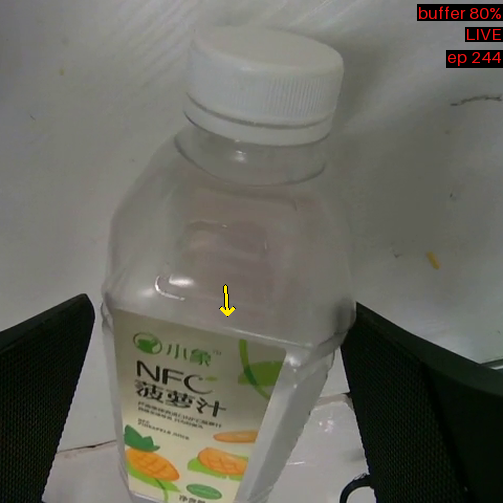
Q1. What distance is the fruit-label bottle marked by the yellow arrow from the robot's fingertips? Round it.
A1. About 3cm.

